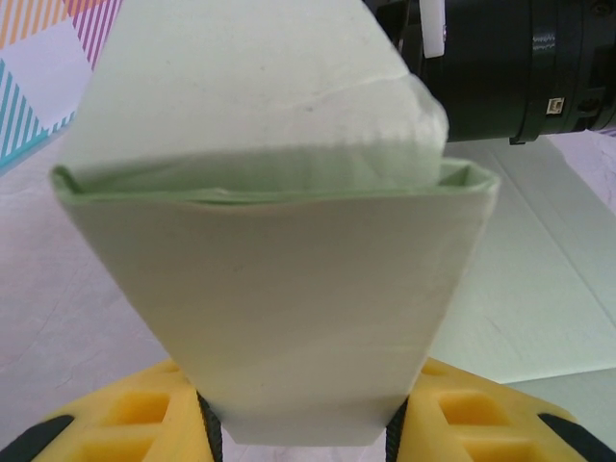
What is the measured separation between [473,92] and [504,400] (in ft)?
0.352

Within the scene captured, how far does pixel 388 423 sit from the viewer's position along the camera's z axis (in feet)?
0.256

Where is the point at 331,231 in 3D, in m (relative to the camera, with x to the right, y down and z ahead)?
(0.003, 0.000, 0.041)

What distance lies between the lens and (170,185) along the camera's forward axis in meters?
0.040

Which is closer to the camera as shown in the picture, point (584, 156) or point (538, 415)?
point (538, 415)

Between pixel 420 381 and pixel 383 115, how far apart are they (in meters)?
0.053

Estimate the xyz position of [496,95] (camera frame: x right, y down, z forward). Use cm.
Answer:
(6.7, -4.7, 12.9)

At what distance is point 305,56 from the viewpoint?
0.047 metres

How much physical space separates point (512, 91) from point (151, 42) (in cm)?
12.0

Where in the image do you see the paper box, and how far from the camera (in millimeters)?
[279,318], 52 millimeters

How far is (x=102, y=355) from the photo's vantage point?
0.828ft

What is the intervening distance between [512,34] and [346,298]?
0.124m

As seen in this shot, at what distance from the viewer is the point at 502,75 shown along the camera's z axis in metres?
0.126

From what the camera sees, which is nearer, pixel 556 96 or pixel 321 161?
pixel 321 161

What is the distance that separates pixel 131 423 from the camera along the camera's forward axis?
6.8 centimetres

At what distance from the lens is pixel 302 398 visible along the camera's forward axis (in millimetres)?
71

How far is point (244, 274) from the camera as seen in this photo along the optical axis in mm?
46

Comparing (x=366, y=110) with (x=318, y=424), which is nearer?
(x=366, y=110)
